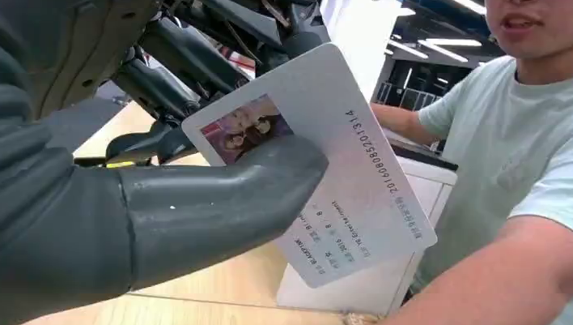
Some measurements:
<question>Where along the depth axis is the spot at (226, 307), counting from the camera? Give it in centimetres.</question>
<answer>approx. 45.7 cm</answer>
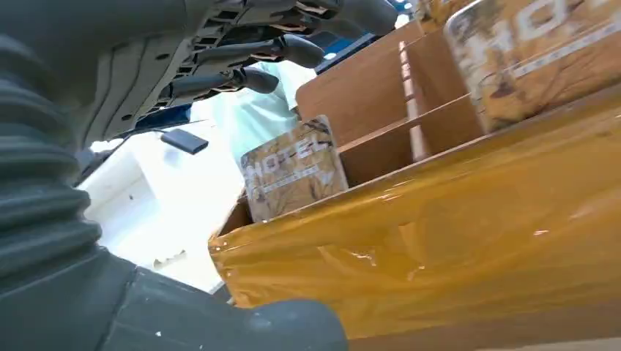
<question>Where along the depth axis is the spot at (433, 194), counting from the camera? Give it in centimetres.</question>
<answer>approx. 9.7 cm</answer>
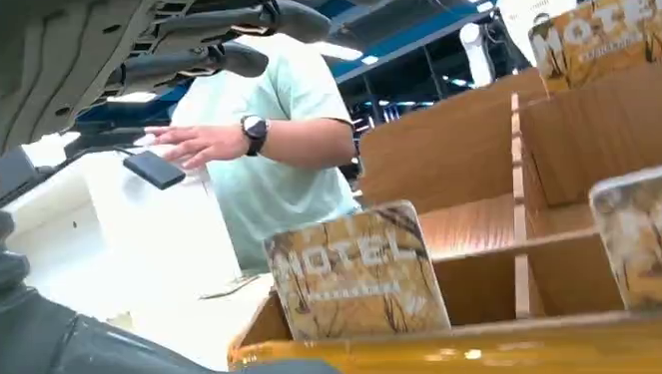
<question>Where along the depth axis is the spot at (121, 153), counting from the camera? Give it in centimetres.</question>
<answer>approx. 59.9 cm</answer>
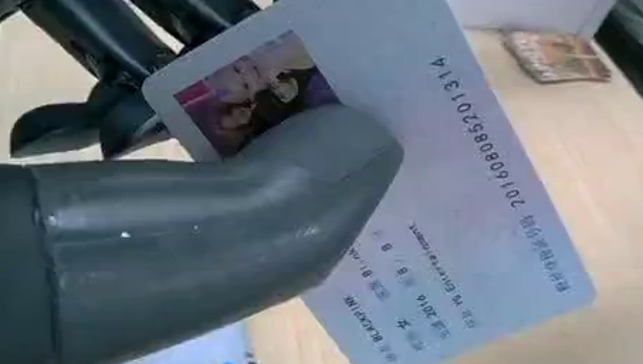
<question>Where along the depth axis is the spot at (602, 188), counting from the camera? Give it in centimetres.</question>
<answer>approx. 39.4 cm</answer>
